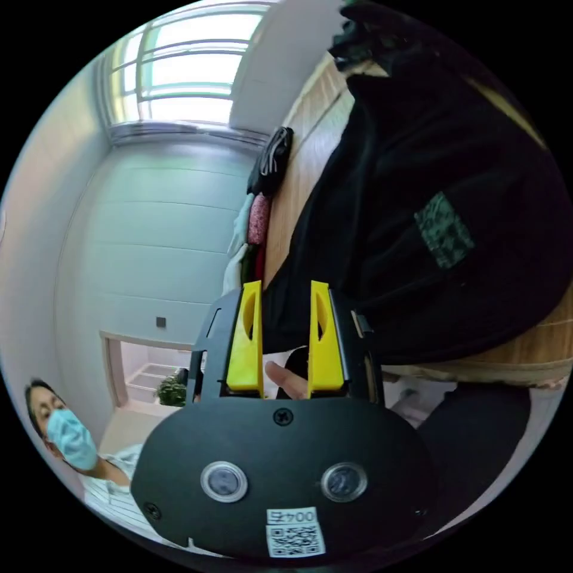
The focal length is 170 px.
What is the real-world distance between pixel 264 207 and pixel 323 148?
1023 mm

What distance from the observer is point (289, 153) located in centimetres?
121.4

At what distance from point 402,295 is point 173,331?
310.8cm

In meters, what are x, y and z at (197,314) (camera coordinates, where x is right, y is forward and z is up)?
(-1.535, 2.600, -0.408)

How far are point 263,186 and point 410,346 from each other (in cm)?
160.7

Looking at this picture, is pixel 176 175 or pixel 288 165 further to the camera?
pixel 176 175

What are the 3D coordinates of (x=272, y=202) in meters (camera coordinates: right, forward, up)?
(-0.155, 1.574, 0.913)

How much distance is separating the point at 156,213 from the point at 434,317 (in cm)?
382.5

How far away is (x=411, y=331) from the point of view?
9.39 inches

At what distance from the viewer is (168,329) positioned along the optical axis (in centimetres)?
237.5

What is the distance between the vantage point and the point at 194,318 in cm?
257.3

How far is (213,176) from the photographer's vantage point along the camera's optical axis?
2820mm

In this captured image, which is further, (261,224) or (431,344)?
(261,224)

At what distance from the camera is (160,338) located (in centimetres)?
230.2

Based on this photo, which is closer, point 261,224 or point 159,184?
point 261,224

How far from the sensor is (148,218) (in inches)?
92.19

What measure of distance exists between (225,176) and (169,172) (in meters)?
1.27

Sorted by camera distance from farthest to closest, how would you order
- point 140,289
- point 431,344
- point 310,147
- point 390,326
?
point 140,289
point 310,147
point 390,326
point 431,344

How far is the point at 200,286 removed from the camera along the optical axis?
2.67m

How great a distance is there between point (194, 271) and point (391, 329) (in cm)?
301.9

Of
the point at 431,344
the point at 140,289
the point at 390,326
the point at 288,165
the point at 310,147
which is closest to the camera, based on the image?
the point at 431,344

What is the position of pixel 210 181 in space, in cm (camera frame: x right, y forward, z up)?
(-159.4, 280.1, 226.4)

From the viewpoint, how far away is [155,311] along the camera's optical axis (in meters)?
2.32
